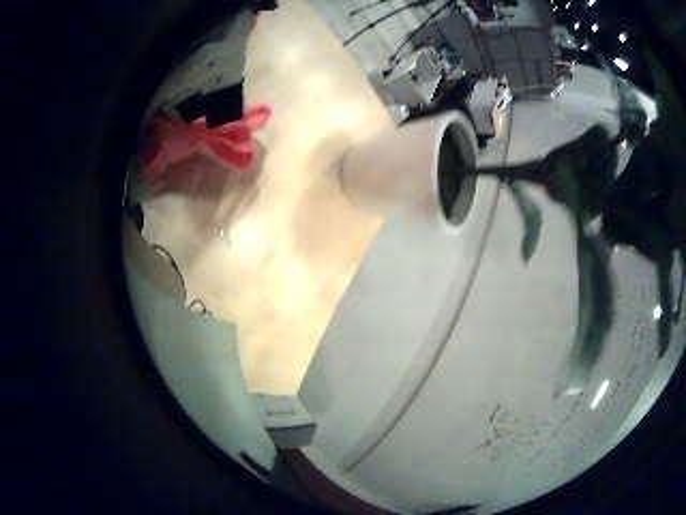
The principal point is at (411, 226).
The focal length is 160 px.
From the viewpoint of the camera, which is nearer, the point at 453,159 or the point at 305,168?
the point at 305,168

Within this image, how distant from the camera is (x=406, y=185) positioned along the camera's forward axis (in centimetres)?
19.8

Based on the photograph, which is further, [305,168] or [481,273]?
[481,273]

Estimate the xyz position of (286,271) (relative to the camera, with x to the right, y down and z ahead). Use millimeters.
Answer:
(-226, 80, 237)

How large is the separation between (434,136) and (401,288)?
0.740m

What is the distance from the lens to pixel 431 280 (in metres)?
0.738

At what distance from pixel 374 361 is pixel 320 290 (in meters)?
0.622

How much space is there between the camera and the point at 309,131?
0.227 metres

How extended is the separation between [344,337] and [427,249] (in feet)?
2.295

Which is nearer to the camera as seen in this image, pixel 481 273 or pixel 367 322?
pixel 481 273

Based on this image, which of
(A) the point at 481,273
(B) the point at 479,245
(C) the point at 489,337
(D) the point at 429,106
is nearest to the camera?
(C) the point at 489,337

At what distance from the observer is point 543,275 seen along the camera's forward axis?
1.706 ft

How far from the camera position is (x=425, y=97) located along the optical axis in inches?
36.05

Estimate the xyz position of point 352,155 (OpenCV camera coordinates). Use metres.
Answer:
(-0.105, -0.127, 0.263)

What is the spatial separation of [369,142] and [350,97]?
14.3cm

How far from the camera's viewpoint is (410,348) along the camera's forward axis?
2.002ft

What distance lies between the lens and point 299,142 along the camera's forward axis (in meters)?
0.218

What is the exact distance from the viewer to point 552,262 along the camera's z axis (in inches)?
20.55

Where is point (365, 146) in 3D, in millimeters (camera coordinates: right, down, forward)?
(-78, -135, 248)

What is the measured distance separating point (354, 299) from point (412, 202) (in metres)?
0.871

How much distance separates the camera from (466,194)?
0.308m

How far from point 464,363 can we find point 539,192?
88.3 centimetres

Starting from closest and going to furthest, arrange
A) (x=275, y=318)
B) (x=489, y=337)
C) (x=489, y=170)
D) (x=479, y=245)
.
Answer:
1. (x=489, y=170)
2. (x=275, y=318)
3. (x=489, y=337)
4. (x=479, y=245)
